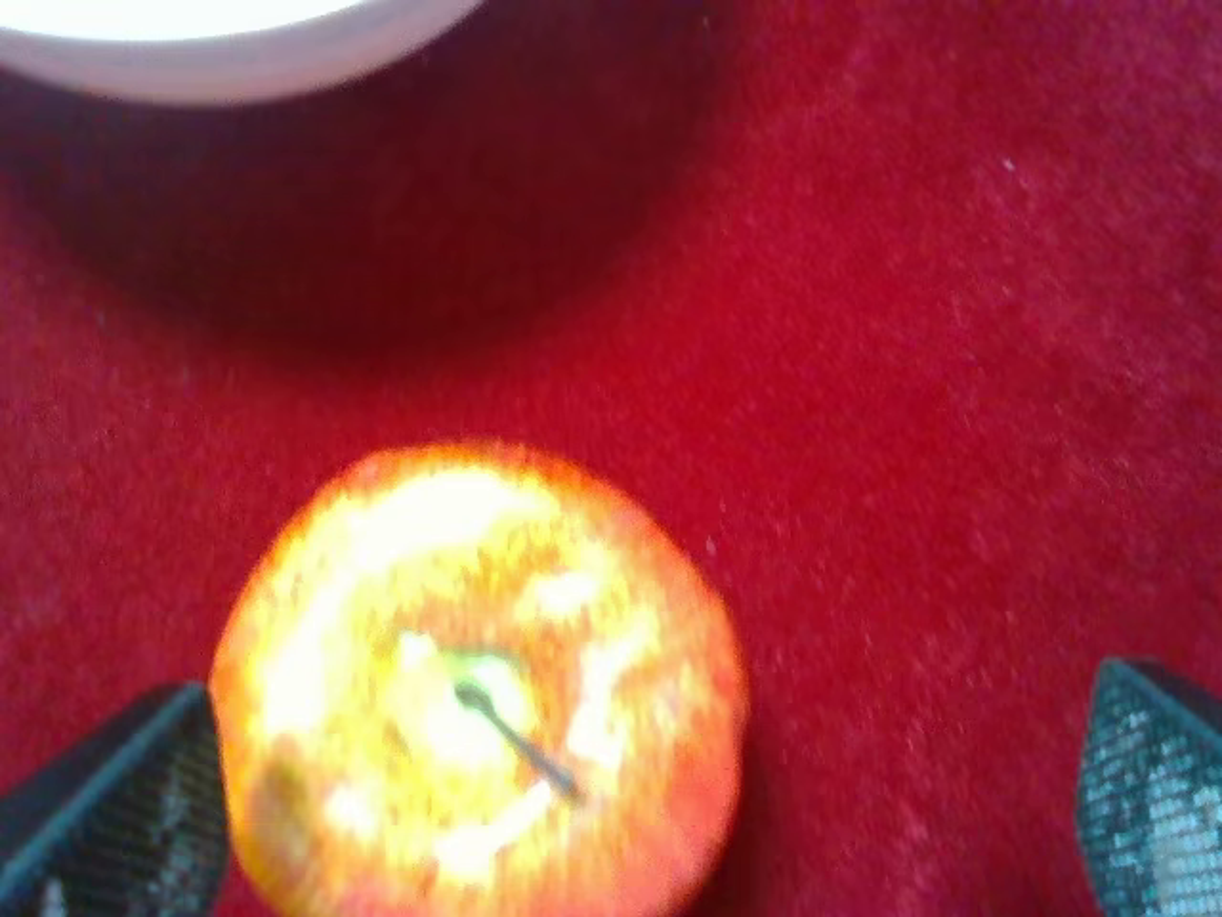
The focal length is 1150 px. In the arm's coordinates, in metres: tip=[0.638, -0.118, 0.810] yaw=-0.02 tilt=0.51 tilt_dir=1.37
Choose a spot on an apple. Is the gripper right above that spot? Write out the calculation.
Apple: at (480, 690)
Where the gripper would land: (629, 737)
Offset right in the image ≈ -0.018 m
Offset up in the image ≈ 0.006 m
Image right, in the arm's axes = (cos(yaw), sin(yaw)) = (cos(-0.02), sin(-0.02)) = (1.000, -0.020)
Image up, in the arm's axes = (-sin(yaw), cos(yaw)) = (0.020, 1.000)
Move = offset right × image right + offset up × image up = -0.018 × (1.000, -0.020) + 0.006 × (0.020, 1.000) = (-0.018, 0.006) m
New position = tip + move = (0.638, -0.118) + (-0.018, 0.006) = (0.620, -0.112) m
Distance to move = √((-0.018)² + 0.006²) = 0.019 m
Lined up (within 0.02 m)? 0.019 < 0.02, so yes
